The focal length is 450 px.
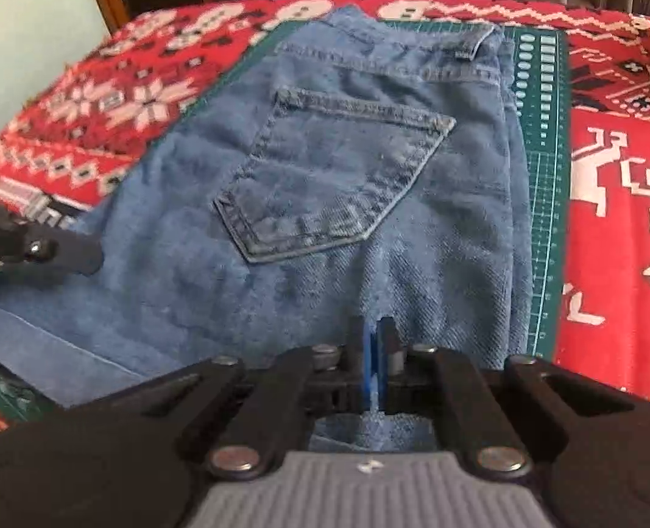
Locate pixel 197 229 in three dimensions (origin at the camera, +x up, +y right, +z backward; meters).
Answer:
(0.018, -0.069, -0.237)

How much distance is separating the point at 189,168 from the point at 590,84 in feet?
0.957

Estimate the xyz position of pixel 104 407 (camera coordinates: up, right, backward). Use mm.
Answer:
(-25, -38, -69)

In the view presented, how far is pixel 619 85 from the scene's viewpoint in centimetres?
26.9

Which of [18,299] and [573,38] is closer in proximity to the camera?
[18,299]

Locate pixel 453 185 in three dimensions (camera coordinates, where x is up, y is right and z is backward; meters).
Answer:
(0.038, 0.062, -0.211)

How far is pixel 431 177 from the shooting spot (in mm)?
219

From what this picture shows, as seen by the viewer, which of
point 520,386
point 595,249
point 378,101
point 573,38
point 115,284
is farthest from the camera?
point 573,38

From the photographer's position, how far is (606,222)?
20.2 cm

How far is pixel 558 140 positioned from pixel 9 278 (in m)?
0.360

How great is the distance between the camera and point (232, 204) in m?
0.240

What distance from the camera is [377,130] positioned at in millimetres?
249

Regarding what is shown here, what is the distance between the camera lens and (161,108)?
0.378 meters

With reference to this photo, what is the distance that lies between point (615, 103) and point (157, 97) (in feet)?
1.306

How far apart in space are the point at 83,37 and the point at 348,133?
157.2 centimetres

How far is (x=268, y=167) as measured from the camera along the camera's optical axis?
250 millimetres

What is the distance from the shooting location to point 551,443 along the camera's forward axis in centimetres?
6.2

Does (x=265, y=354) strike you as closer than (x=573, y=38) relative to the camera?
Yes

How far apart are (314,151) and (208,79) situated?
0.207 meters

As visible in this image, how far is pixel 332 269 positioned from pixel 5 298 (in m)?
0.212

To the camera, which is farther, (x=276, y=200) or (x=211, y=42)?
(x=211, y=42)

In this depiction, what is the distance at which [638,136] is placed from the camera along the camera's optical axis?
0.765ft

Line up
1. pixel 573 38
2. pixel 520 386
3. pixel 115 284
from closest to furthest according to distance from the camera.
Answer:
pixel 520 386 < pixel 115 284 < pixel 573 38
